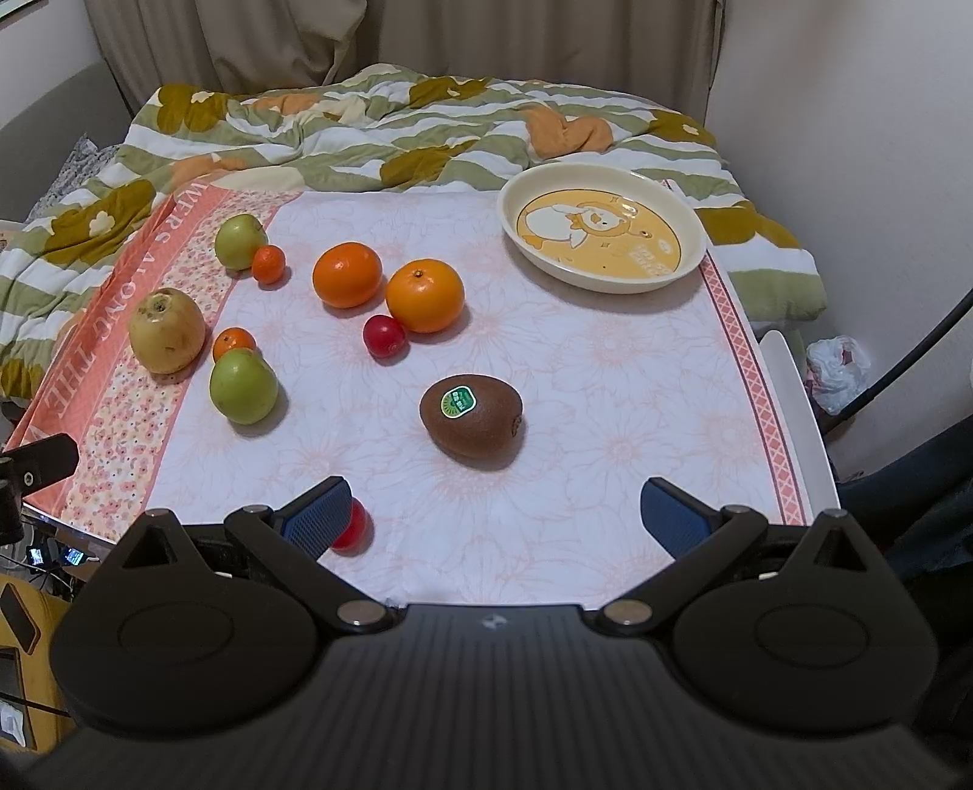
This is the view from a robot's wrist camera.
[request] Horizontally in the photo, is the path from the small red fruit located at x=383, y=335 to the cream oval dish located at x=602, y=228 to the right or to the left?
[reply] Right
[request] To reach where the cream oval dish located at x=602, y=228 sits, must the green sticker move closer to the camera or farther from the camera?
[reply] Farther
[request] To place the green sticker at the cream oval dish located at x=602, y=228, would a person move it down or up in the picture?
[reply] Up
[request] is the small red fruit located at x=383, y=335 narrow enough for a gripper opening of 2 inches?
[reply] Yes
